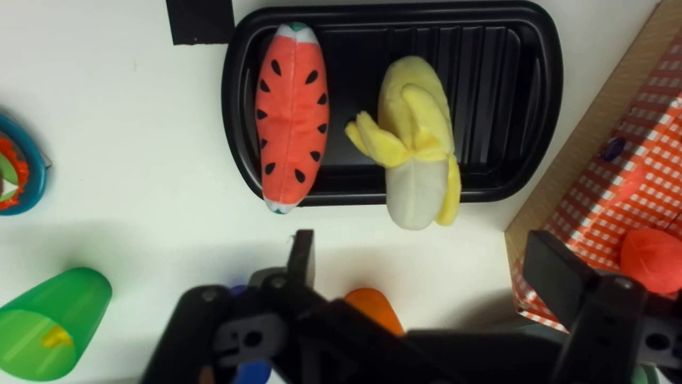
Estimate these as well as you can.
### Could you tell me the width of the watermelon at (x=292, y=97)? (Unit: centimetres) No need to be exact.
5

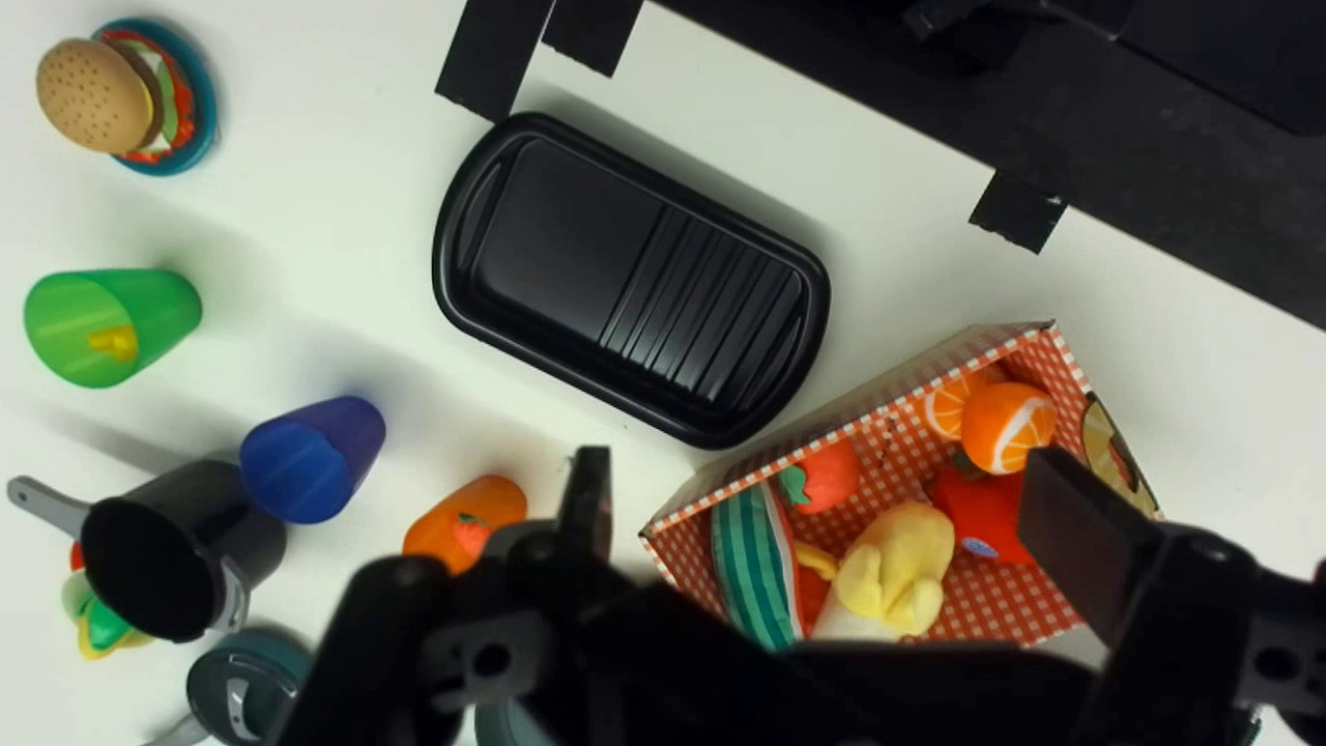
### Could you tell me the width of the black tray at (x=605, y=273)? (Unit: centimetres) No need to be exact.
15

